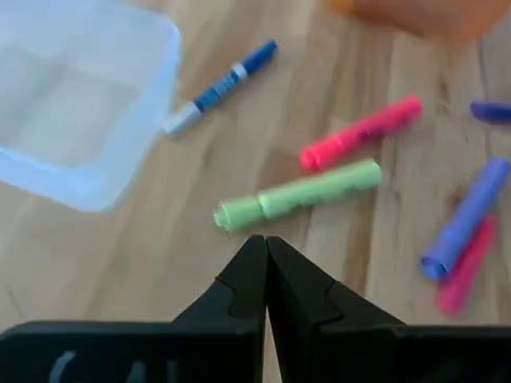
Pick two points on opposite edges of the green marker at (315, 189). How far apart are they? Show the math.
Real size ≈ 12.4 cm
Endpoints: (215, 220), (381, 170)
Apparent size = √((381 - 215)² + (220 - 170)²) = 173 px
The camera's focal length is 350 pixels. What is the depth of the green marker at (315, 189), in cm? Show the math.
Depth = focal length × real size / apparent size = 350 × 12.4 / 173 = 25.1 cm
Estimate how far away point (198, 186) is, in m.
0.244
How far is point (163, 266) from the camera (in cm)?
21.5
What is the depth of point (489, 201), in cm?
24.8
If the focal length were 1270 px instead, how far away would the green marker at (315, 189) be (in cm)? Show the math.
Depth = focal length × real size / apparent size = 1270 × 12.4 / 173 = 91.0 cm
